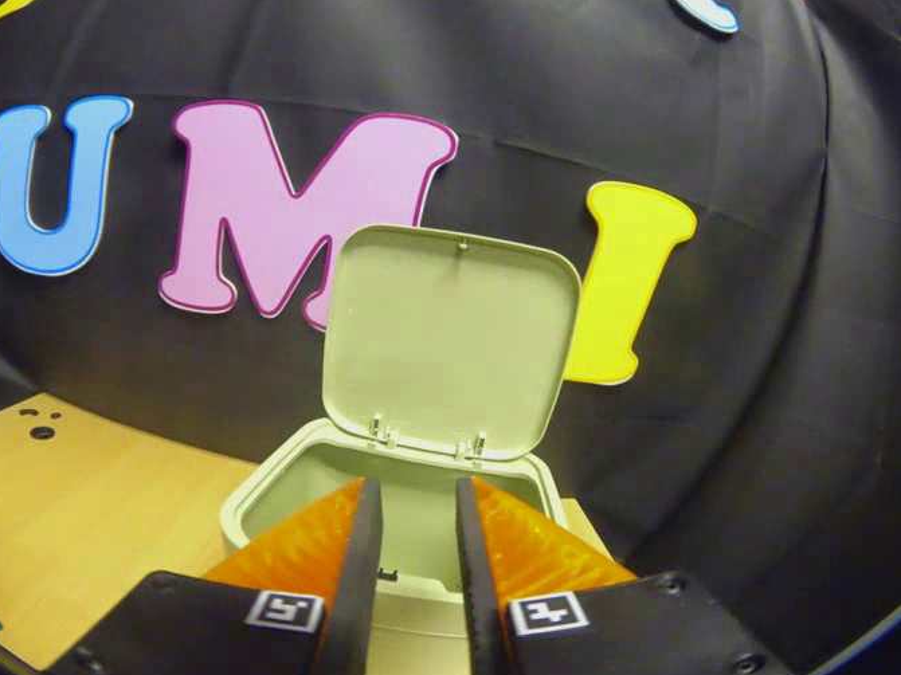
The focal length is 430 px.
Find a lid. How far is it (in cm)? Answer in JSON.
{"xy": [454, 302], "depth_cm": 31.7}
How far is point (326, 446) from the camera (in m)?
0.343
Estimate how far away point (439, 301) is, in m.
0.319
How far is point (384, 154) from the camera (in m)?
0.450
